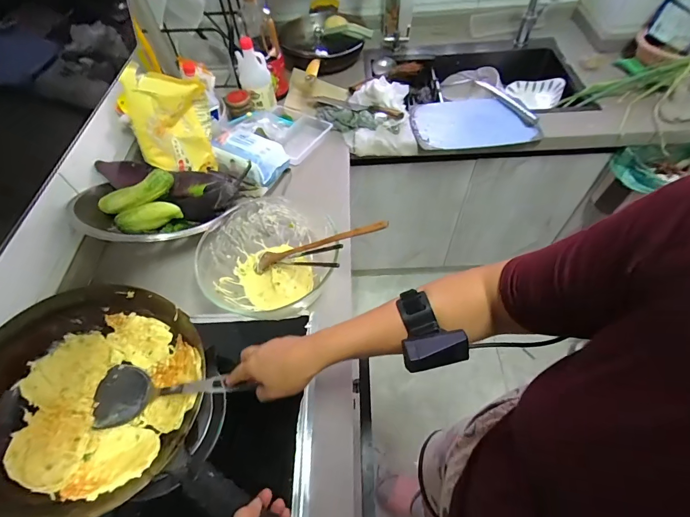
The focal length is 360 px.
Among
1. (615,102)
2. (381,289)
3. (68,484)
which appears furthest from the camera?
(381,289)

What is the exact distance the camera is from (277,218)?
2.500 feet

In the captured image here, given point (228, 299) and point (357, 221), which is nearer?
point (228, 299)

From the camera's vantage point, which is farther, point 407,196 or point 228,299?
point 407,196

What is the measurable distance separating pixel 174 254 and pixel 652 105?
1.321 m

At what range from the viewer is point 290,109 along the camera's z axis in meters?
1.098

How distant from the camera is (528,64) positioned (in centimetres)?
119.4

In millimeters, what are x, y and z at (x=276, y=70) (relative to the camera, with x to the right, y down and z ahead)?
(-205, -561, 1066)

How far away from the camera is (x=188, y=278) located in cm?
78.5

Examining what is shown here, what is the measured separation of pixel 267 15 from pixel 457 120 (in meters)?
0.595

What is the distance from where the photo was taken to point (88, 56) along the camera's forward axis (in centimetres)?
90.2

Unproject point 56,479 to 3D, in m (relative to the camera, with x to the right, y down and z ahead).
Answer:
(-0.391, 0.299, 0.484)

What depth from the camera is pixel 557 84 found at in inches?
46.91

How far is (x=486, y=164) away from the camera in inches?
43.14

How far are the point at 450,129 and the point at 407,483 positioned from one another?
3.688 ft

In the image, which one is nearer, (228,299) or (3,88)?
(228,299)

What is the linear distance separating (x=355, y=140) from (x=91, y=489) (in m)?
0.900

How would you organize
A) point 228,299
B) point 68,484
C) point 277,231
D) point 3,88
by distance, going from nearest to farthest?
point 68,484
point 228,299
point 277,231
point 3,88

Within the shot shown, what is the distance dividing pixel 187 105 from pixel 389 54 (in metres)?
0.801

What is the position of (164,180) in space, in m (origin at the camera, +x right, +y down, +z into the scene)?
(-0.378, -0.163, 0.748)

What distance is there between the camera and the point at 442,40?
131.7cm

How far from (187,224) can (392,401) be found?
39.85 inches

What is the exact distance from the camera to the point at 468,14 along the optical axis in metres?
1.294
